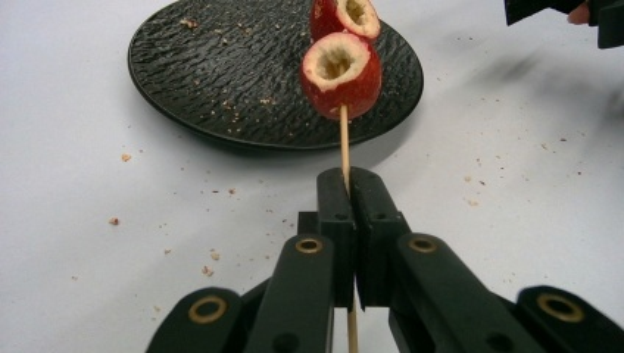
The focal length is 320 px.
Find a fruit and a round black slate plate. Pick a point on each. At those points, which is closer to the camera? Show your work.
Fruit: at (340, 65), depth ≈ 10.0 cm
Round black slate plate: at (215, 69), depth ≈ 22.6 cm
Compare the depths: 10.0 < 22.6
Closer to the camera: fruit
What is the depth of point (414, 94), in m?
0.218
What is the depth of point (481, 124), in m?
0.244
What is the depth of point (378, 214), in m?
0.079
